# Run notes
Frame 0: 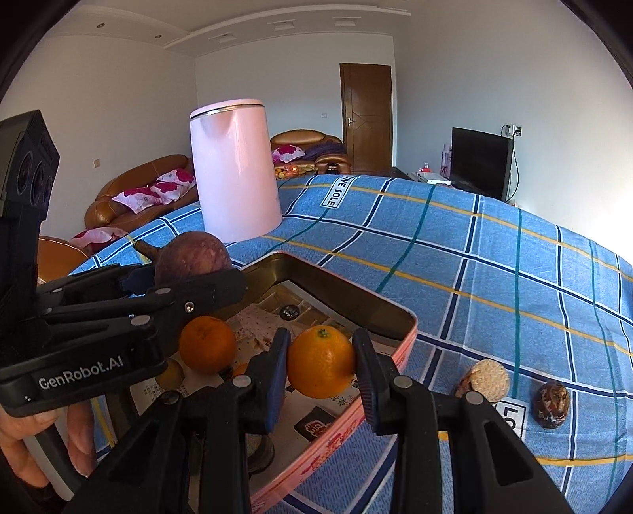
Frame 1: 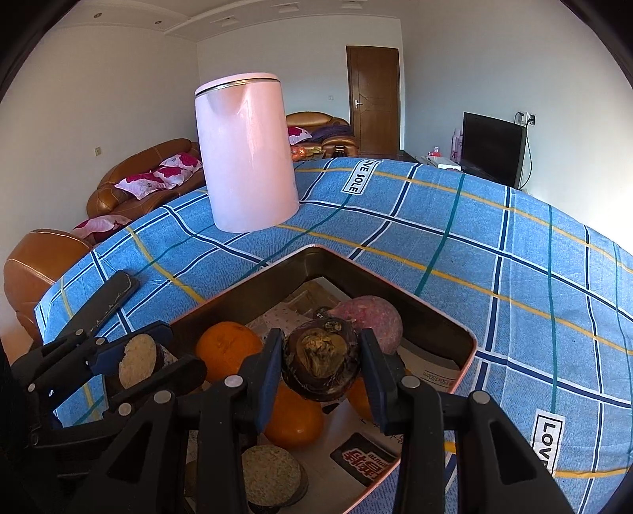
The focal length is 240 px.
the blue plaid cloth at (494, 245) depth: 244 mm
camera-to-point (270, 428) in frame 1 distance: 107 mm
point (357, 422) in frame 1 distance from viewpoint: 125 mm
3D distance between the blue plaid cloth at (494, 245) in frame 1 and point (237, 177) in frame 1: 336 mm
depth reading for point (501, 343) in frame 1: 152 mm
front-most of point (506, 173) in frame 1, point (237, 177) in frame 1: point (237, 177) in frame 1
